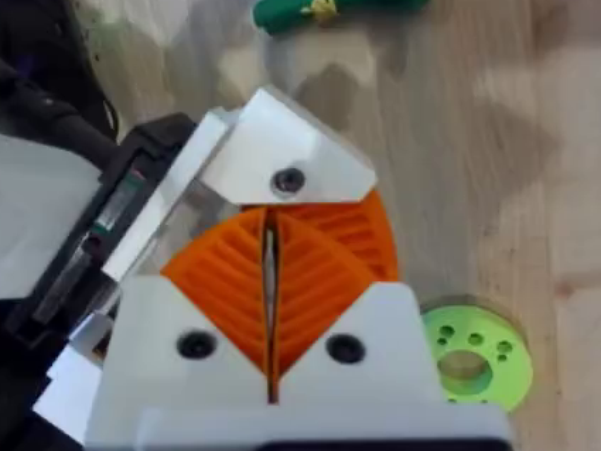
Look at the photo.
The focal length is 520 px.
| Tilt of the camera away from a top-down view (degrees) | 23 |
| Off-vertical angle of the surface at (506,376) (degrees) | 87 |
